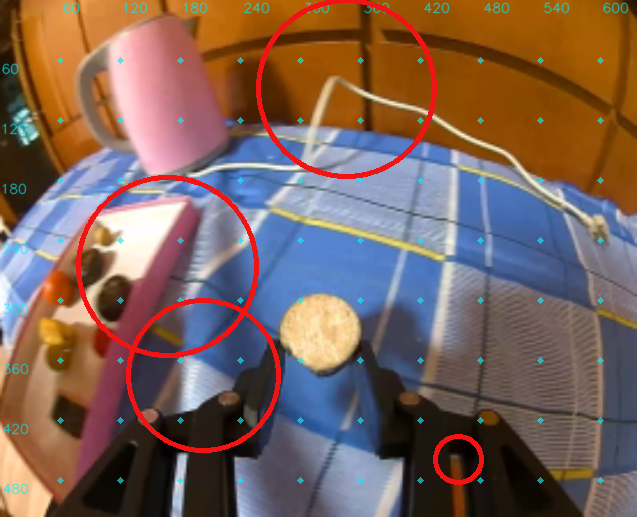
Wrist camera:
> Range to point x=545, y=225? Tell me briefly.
Roughly 22.5 centimetres from the viewpoint.
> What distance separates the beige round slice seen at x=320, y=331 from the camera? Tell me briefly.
Around 10.9 centimetres.
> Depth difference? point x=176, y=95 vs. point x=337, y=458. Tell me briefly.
Point x=176, y=95 is farther by 13.7 centimetres.
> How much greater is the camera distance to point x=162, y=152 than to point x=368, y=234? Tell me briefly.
It's 6.9 centimetres farther away.
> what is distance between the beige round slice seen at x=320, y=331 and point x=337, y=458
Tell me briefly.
8.2 centimetres or so.
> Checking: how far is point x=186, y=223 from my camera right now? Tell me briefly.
Point x=186, y=223 sits about 23.4 centimetres away.
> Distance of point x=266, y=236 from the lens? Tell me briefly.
About 23.5 centimetres.
